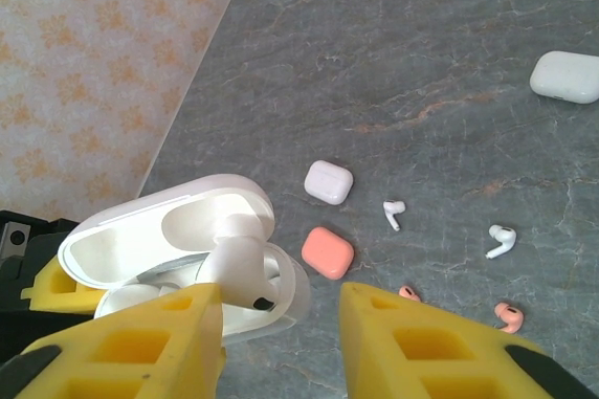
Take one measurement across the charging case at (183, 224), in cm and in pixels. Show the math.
Physical span ≈ 5.9 cm
Edges: (60, 265), (267, 197)
Span in pixels = sqrt((267 - 60)^2 + (265 - 197)^2) = 218 px
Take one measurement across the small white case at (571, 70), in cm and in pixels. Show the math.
Physical span ≈ 4.4 cm
Edges: (567, 100), (574, 53)
Span in pixels = sqrt((574 - 567)^2 + (100 - 53)^2) = 48 px
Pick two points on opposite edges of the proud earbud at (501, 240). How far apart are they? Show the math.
Physical span ≈ 2.5 cm
Edges: (500, 254), (503, 227)
Span in pixels = sqrt((503 - 500)^2 + (254 - 227)^2) = 27 px
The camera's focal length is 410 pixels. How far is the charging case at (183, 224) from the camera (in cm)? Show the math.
Depth = focal length * physical span / span in pixels = 410 * 5.9 / 218 = 11.1 cm
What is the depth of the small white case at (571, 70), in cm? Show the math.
Depth = focal length * physical span / span in pixels = 410 * 4.4 / 48 = 37.6 cm
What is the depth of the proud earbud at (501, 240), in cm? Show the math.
Depth = focal length * physical span / span in pixels = 410 * 2.5 / 27 = 38.0 cm
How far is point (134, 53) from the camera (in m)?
0.763
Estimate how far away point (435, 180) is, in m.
0.427
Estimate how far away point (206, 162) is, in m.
0.655
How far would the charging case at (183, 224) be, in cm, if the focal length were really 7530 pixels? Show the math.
Depth = focal length * physical span / span in pixels = 7530 * 5.9 / 218 = 203.8 cm
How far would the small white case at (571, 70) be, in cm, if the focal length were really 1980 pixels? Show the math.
Depth = focal length * physical span / span in pixels = 1980 * 4.4 / 48 = 181.5 cm
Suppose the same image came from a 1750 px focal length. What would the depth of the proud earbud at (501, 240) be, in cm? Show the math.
Depth = focal length * physical span / span in pixels = 1750 * 2.5 / 27 = 162.0 cm
